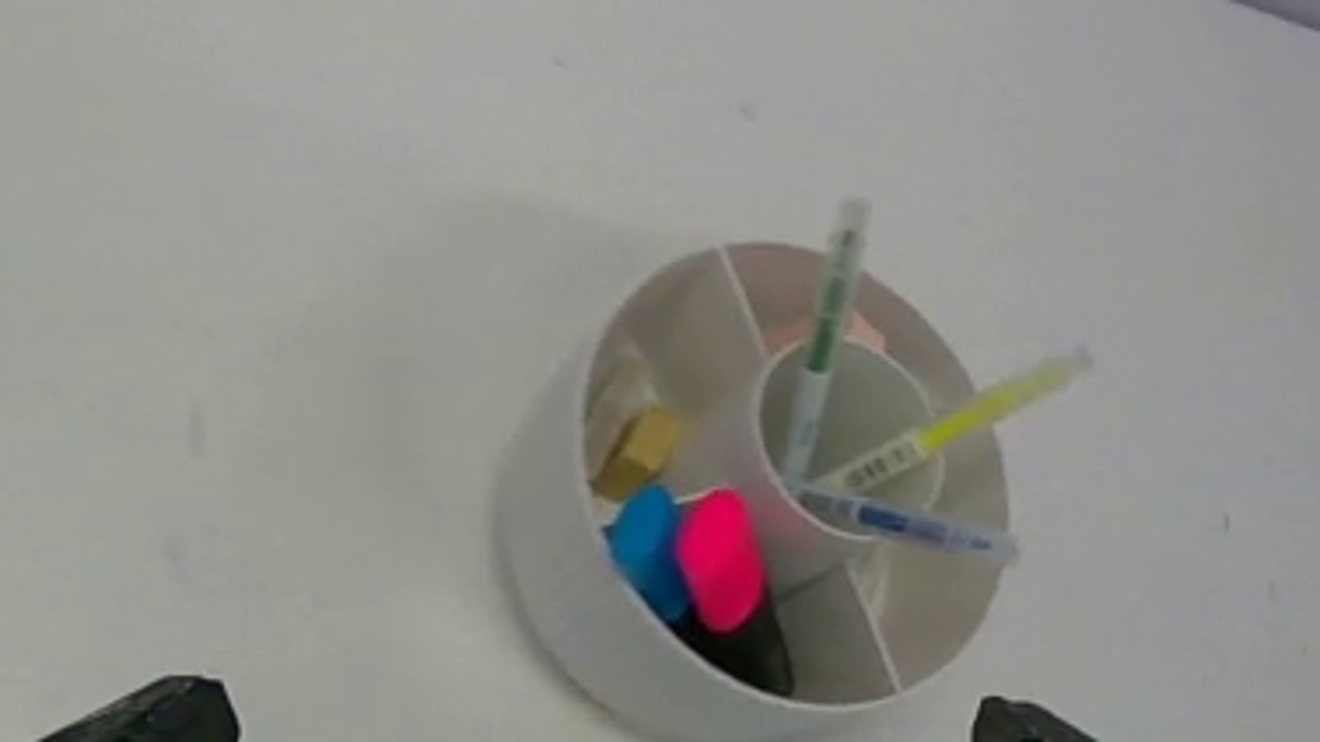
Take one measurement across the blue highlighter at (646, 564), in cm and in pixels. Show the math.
True size ~ 3.4 cm
Edges: (640, 489), (651, 611)
Size in the image = sqrt((651 - 640)**2 + (611 - 489)**2) = 122 px
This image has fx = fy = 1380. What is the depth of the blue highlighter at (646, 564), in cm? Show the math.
Depth = focal length * true size / size in the image = 1380 * 3.4 / 122 = 38.5 cm
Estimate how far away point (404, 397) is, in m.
0.465
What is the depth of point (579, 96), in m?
0.530
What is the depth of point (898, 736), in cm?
50.7
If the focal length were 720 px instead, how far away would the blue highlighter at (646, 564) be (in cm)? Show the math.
Depth = focal length * true size / size in the image = 720 * 3.4 / 122 = 20.1 cm
